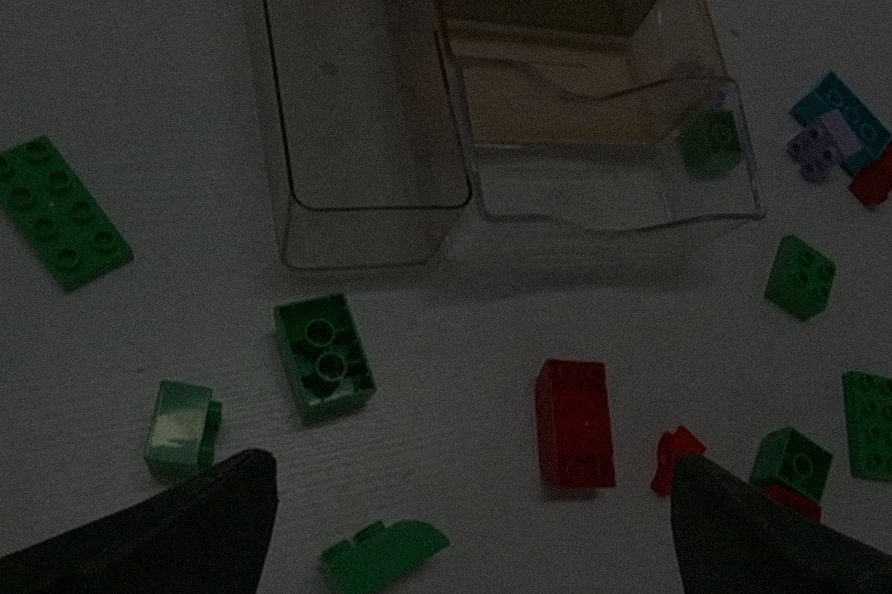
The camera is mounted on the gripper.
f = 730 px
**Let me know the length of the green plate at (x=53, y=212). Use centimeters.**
approx. 6.6 cm

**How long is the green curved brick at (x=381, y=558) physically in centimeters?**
approx. 4.7 cm

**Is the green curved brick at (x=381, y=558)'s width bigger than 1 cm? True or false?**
true

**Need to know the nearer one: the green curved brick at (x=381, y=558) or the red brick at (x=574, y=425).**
the green curved brick

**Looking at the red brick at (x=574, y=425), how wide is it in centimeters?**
approx. 3.6 cm

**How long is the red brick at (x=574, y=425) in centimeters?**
approx. 6.2 cm

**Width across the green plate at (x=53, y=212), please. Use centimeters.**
approx. 3.3 cm

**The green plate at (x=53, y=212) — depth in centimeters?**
approx. 30.5 cm

